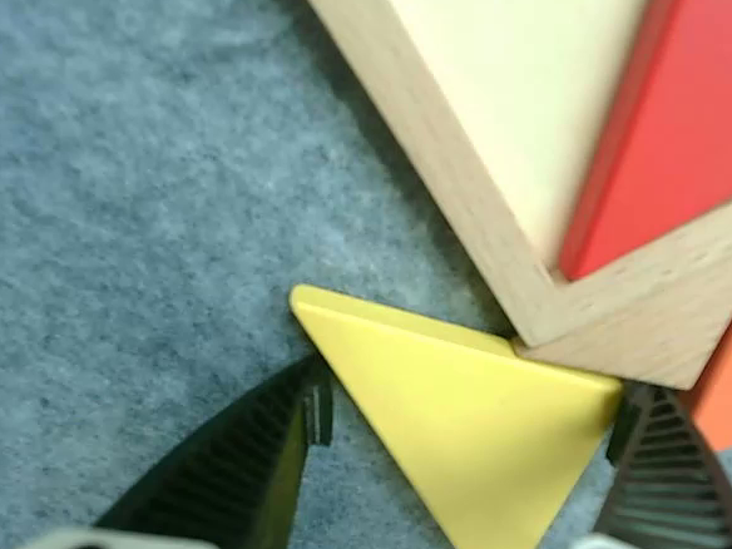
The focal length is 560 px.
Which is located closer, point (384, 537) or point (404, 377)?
point (404, 377)

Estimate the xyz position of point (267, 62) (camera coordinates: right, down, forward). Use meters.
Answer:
(-0.016, -0.035, 0.093)

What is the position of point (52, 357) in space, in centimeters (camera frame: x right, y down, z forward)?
(-6.7, 1.8, 12.1)

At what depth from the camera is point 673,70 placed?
3.24 inches

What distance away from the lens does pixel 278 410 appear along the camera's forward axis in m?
0.10

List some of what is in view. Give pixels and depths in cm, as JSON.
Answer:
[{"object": "yellow triangle", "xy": [454, 396], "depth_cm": 10.9}, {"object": "tray", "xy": [423, 127], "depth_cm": 8.8}]

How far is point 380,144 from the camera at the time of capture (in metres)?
0.10

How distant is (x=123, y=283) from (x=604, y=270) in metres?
0.09

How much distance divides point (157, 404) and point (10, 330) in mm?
33

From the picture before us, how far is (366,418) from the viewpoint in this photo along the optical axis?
0.373 ft

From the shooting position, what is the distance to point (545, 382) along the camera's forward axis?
108 millimetres

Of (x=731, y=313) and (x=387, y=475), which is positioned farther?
(x=387, y=475)

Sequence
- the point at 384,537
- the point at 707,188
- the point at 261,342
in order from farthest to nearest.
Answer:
the point at 384,537
the point at 261,342
the point at 707,188

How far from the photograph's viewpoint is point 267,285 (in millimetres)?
112

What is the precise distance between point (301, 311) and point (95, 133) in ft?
0.16

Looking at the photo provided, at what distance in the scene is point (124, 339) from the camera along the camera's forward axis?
0.12 metres

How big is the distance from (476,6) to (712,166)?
0.04m

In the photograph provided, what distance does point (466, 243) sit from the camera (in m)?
0.10
